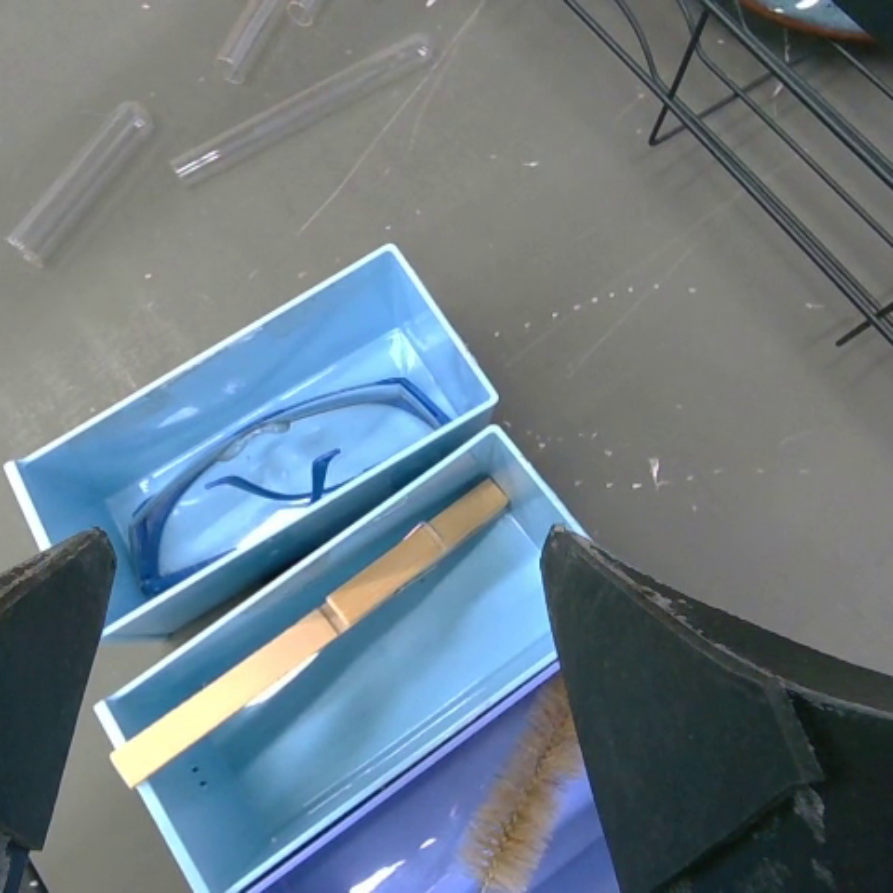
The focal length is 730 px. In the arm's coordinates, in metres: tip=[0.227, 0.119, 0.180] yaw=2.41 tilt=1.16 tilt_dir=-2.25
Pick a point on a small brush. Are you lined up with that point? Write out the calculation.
Small brush: at (512, 828)
Spot straight below the gripper: (361, 600)
Error right in the image ≈ 0.051 m
Error up in the image ≈ -0.075 m
Image right, in the arm's axes = (cos(yaw), sin(yaw)) = (cos(2.41), sin(2.41)) = (-0.744, 0.668)
Image up, in the arm's axes = (-sin(yaw), cos(yaw)) = (-0.668, -0.744)
Move = error right × image right + error up × image up = 0.051 × (-0.744, 0.668) + (-0.075) × (-0.668, -0.744) = (0.012, 0.090) m
New position = tip + move = (0.227, 0.119) + (0.012, 0.090) = (0.239, 0.209) m
Length of the move = √(0.012² + 0.090²) = 0.091 m
Lined up (within 0.02 m)? 0.091 ≥ 0.02, so no
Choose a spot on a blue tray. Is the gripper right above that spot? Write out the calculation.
Blue tray: at (367, 326)
Spot straight below the gripper: (361, 600)
Error right in the image ≈ 0.001 m
Error up in the image ≈ 0.120 m
Image right, in the arm's axes = (cos(yaw), sin(yaw)) = (cos(2.41), sin(2.41)) = (-0.744, 0.668)
Image up, in the arm's axes = (-sin(yaw), cos(yaw)) = (-0.668, -0.744)
Move = error right × image right + error up × image up = 0.001 × (-0.744, 0.668) + 0.120 × (-0.668, -0.744) = (-0.081, -0.089) m
New position = tip + move = (0.227, 0.119) + (-0.081, -0.089) = (0.146, 0.030) m
Length of the move = √((-0.081)² + (-0.089)²) = 0.120 m
Lined up (within 0.02 m)? 0.120 ≥ 0.02, so no
